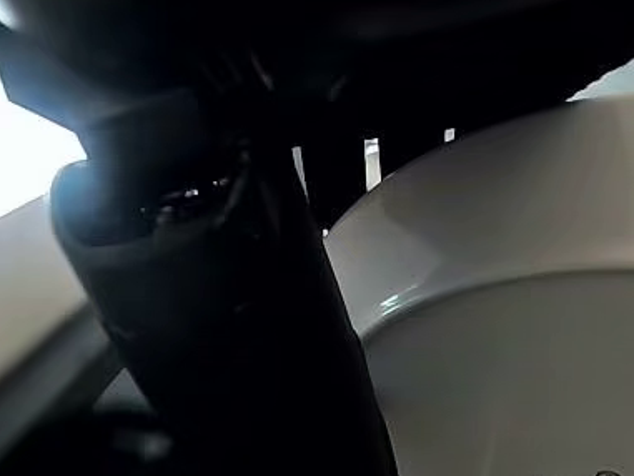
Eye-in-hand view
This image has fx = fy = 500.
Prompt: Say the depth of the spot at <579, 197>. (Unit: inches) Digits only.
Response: 3.9

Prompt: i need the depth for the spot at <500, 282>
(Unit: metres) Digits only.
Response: 0.100

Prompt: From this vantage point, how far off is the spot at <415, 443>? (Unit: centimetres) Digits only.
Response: 12.8

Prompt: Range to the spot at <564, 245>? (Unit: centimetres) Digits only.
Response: 9.6

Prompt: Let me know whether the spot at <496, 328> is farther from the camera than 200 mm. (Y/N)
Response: N

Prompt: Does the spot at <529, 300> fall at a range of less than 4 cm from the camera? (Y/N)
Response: N

